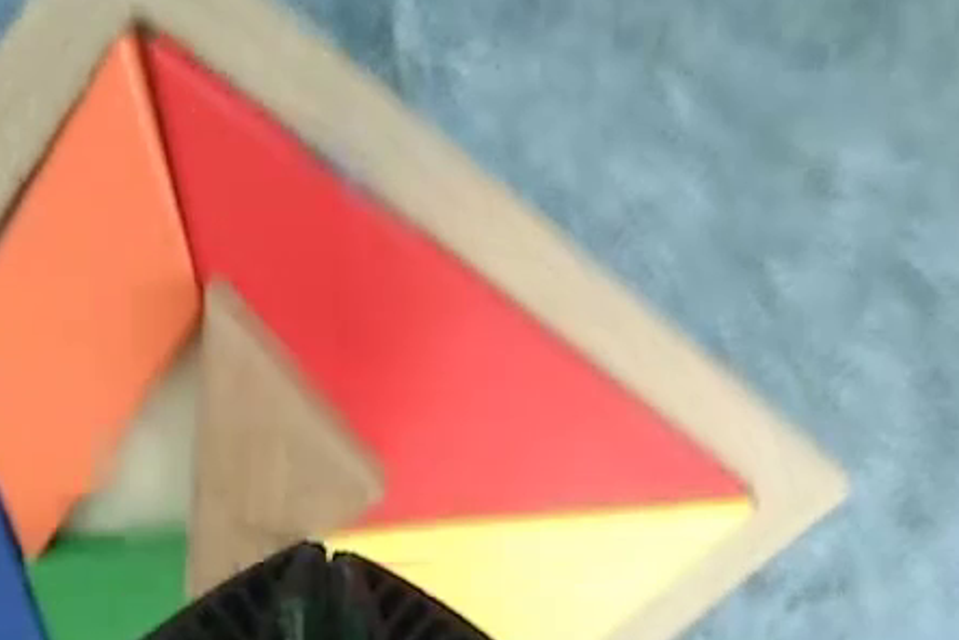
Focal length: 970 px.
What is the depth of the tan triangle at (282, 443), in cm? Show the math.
Actual size ≈ 2.2 cm
Edges: (197, 438), (363, 449)
Size in the image = √((363 - 197)² + (449 - 438)²) = 166 px
Distance from the camera = focal length × actual size / size in the image = 970 × 2.2 / 166 = 12.9 cm
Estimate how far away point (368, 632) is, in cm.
10.7
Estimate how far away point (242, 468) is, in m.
0.13
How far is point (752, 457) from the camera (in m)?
0.13
